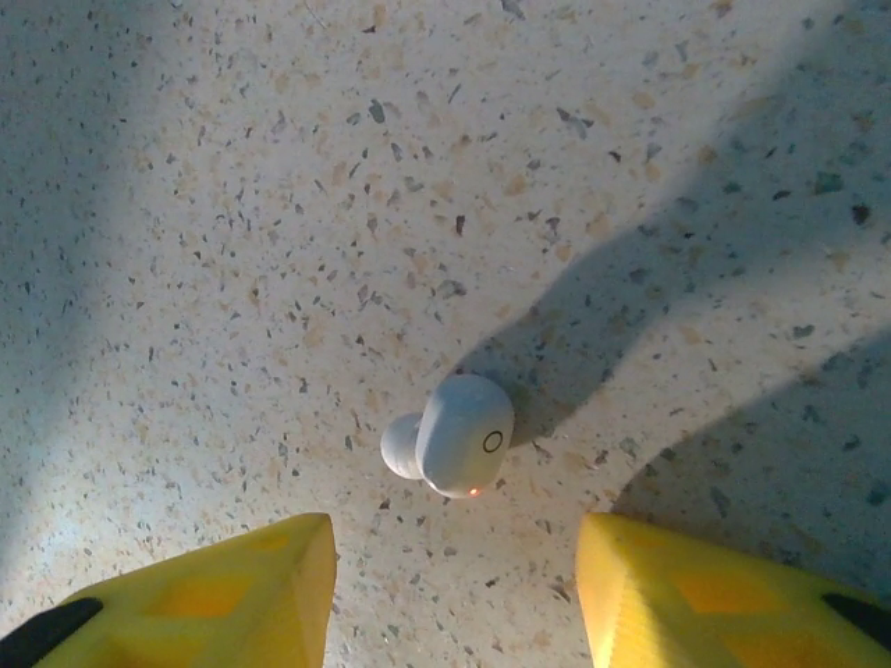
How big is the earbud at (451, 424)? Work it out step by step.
True size ≈ 2.0 cm
Edge pixels: (427, 483), (473, 375)
Size in pixels = sqrt((473 - 427)^2 + (483 - 375)^2) = 117 px
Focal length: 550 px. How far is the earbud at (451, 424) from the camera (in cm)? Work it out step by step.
Depth = focal length * true size / size in pixels = 550 * 2.0 / 117 = 9.4 cm
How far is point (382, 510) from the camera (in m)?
0.12
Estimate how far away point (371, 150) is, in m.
0.11
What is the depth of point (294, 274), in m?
0.12
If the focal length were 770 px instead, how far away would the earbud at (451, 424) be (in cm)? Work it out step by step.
Depth = focal length * true size / size in pixels = 770 * 2.0 / 117 = 13.2 cm
